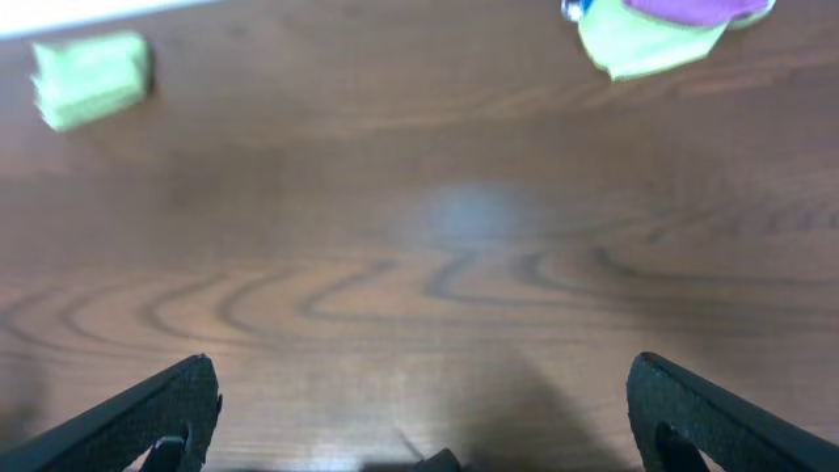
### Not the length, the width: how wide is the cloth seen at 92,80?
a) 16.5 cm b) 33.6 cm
a

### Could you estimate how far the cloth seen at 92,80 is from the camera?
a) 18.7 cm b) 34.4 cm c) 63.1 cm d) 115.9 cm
c

